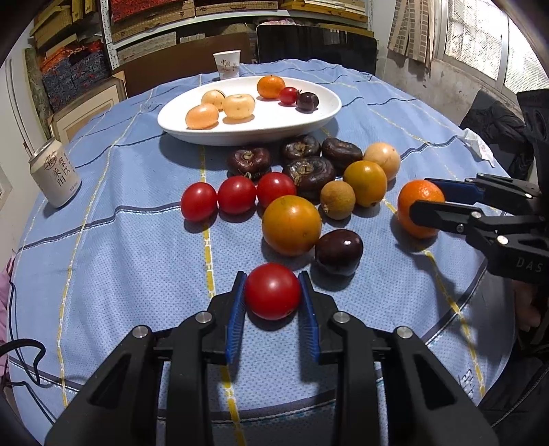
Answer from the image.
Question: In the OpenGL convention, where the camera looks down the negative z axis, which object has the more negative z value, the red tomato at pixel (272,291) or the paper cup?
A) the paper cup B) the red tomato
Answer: A) the paper cup

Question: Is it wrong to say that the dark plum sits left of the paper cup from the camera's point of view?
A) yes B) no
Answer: A) yes

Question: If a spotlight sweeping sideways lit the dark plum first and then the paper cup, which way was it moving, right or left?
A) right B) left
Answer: B) left

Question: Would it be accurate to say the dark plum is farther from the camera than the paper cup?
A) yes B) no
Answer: B) no

